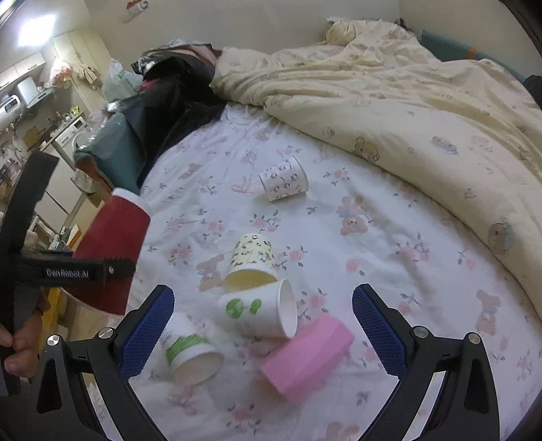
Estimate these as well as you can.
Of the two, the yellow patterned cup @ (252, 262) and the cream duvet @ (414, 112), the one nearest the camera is the yellow patterned cup.
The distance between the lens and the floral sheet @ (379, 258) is 27.6 cm.
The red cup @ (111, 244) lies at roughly 16.4 cm from the camera.
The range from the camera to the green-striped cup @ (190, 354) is 18.8 cm.
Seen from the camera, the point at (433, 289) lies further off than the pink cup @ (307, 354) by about 3.7 cm.
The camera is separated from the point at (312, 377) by 17.0 cm.
